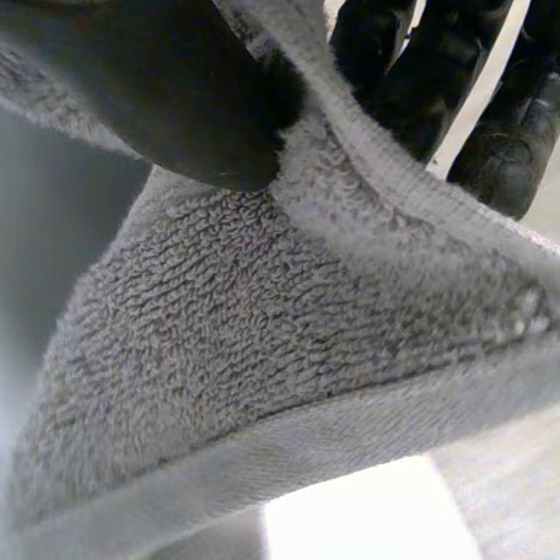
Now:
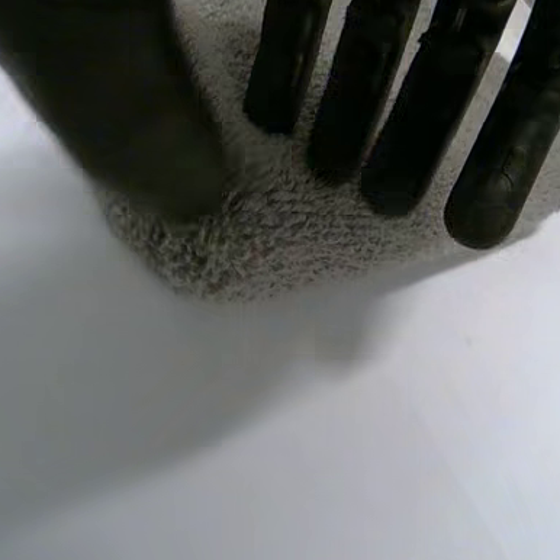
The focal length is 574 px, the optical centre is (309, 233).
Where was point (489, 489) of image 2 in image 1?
out of view
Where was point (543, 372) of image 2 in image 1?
out of view
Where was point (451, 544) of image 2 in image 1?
out of view
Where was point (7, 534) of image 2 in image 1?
out of view
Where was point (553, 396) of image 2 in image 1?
out of view
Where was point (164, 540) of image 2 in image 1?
out of view
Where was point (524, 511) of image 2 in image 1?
out of view
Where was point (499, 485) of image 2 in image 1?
out of view
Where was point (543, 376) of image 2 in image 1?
out of view
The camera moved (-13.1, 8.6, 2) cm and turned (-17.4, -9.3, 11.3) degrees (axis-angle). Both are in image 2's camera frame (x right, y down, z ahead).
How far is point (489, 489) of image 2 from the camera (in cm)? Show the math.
Same point in image 1: out of view, so can't triangulate
Depth by eye: about 21.4 cm
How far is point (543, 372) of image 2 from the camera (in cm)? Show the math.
Same point in image 1: out of view, so can't triangulate
Depth by eye: about 26.6 cm
